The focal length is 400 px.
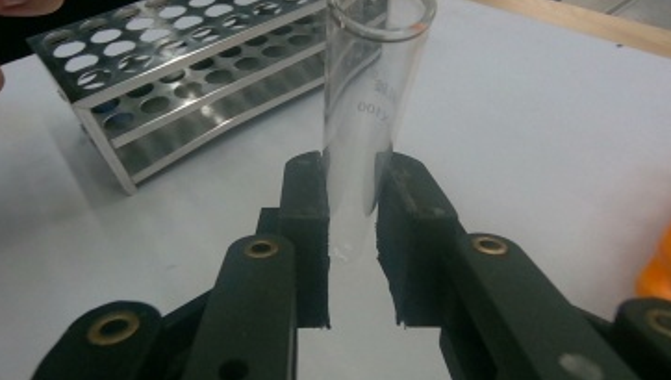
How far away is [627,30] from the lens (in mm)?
405

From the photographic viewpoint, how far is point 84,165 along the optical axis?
0.277 metres

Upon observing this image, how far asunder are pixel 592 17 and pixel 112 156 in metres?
0.473

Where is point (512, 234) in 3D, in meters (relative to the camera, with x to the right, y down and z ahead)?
(0.096, 0.024, 0.221)

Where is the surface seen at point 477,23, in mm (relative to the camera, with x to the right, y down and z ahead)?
(136, -160, 390)

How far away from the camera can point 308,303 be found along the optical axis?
0.269 ft

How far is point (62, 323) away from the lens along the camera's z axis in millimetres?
196

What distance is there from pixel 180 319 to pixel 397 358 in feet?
0.438

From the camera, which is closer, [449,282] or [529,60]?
[449,282]

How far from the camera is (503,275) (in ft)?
0.217

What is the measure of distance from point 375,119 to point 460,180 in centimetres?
18.7

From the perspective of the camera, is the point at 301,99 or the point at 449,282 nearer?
the point at 449,282

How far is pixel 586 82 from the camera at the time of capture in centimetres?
31.5

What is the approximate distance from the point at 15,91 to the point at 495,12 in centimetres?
45.8

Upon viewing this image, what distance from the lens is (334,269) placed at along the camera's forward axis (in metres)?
0.211

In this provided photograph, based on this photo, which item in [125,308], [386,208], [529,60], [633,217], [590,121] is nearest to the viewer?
[125,308]

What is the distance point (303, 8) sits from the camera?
0.265m
